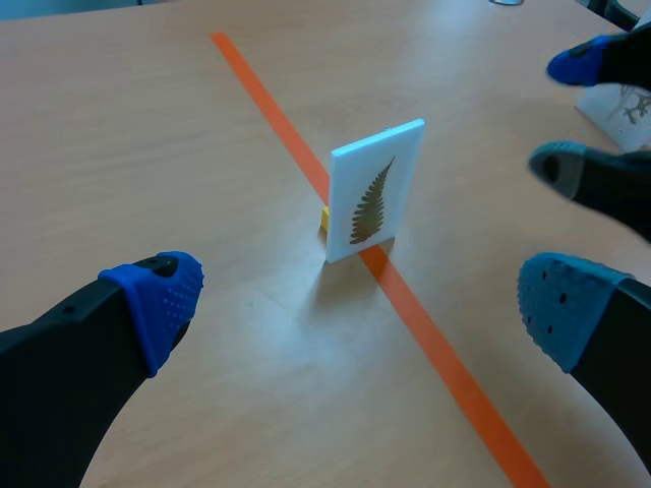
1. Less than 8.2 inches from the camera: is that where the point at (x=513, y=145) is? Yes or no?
no
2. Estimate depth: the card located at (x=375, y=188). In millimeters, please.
approx. 267 millimeters
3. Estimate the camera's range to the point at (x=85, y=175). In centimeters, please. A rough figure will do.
approx. 33 centimeters
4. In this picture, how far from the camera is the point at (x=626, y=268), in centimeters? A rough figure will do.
approx. 34 centimeters
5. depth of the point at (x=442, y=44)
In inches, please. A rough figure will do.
approx. 21 inches
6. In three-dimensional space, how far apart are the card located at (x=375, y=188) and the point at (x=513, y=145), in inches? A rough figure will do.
approx. 9 inches
